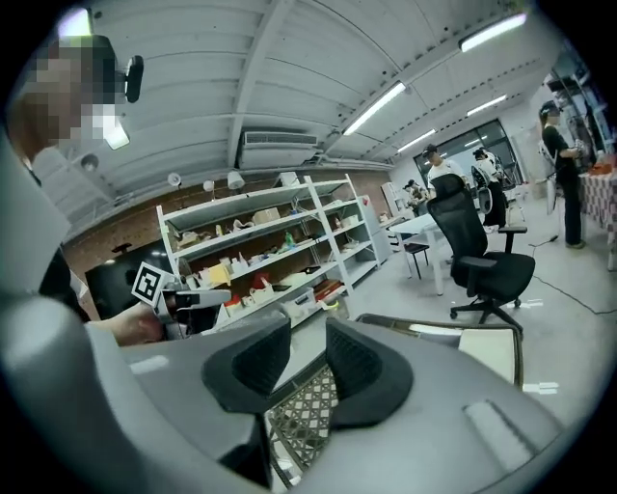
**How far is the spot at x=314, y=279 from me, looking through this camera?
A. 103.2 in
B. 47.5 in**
A. 103.2 in

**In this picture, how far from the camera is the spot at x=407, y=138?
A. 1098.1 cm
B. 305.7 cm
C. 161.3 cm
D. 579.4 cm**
B. 305.7 cm

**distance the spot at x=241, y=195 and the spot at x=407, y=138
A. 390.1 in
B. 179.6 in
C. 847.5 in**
B. 179.6 in

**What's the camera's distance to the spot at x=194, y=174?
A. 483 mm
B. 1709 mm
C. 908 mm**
B. 1709 mm

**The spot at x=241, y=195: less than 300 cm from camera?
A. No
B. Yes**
B. Yes

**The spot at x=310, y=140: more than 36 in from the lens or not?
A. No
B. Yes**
B. Yes

